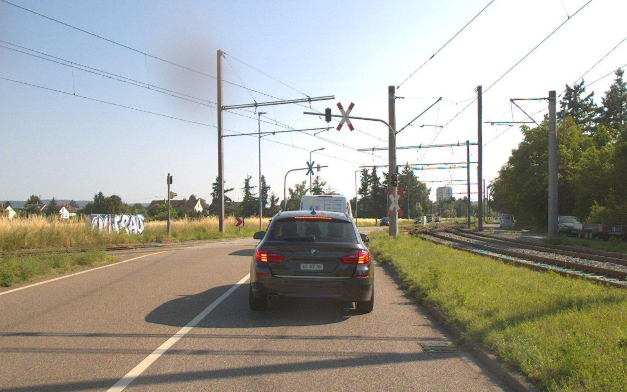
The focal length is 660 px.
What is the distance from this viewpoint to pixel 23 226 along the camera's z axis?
2656 cm

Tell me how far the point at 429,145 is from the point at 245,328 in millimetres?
53898

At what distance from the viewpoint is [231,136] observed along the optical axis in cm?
3965

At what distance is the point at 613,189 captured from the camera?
1649 inches

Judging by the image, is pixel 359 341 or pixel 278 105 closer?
pixel 359 341

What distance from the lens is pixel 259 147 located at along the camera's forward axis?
1965 inches

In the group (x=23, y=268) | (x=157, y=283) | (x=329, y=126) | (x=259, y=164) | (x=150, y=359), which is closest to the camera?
(x=150, y=359)

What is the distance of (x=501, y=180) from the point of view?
223 ft

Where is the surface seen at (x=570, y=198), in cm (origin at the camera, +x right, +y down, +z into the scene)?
(2373, 19, 6084)

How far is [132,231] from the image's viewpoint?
34.0 m

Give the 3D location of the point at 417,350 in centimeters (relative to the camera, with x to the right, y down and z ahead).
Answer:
(115, 163, 725)

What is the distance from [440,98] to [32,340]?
1126 inches

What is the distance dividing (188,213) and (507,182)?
1420 inches

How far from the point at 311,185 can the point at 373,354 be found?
67.7 metres

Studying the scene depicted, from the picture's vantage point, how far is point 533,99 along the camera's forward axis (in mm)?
33455

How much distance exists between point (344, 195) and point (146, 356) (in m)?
16.1

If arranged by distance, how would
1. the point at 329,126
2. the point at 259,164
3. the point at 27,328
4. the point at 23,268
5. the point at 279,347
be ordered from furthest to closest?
the point at 259,164
the point at 329,126
the point at 23,268
the point at 27,328
the point at 279,347

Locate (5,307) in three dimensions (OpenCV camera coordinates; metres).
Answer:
(-4.60, 1.58, 9.83)

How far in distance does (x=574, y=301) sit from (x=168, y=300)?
6246 millimetres

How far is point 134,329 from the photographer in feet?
27.2

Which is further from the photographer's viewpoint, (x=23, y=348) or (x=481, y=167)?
(x=481, y=167)

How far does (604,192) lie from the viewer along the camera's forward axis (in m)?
40.5

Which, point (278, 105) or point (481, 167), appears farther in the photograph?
point (481, 167)
